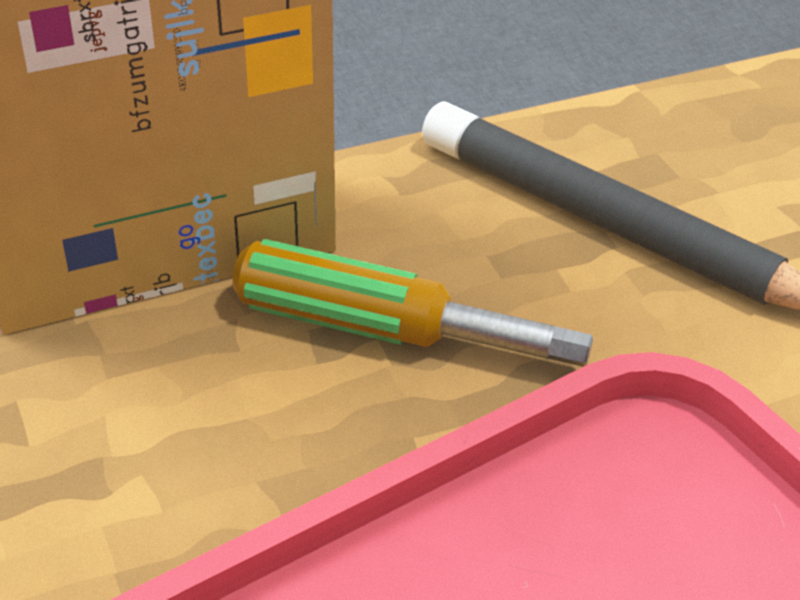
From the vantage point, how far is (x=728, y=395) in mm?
331

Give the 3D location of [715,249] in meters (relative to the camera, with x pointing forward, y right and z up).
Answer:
(0.371, 0.087, 0.014)

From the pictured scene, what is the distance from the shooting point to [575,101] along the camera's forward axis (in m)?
0.445

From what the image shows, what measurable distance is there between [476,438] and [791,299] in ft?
0.343

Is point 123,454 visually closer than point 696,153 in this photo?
Yes

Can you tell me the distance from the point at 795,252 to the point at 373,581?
0.170 meters

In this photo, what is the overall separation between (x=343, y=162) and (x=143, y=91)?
0.336ft

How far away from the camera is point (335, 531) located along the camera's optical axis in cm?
30.5

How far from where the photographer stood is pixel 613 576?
302 mm

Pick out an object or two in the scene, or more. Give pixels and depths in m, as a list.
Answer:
- screwdriver (385,303): 0.348 m

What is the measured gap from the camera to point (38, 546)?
1.011ft

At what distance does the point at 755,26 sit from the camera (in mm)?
1966

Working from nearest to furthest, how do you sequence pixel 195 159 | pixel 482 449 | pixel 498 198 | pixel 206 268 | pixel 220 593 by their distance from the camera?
pixel 220 593 → pixel 482 449 → pixel 195 159 → pixel 206 268 → pixel 498 198

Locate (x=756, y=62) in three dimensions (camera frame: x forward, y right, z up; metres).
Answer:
(0.465, 0.124, 0.082)

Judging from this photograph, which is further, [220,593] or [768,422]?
[768,422]

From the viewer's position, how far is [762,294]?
366 millimetres

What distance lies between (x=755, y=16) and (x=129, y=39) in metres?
1.810

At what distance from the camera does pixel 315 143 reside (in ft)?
1.171
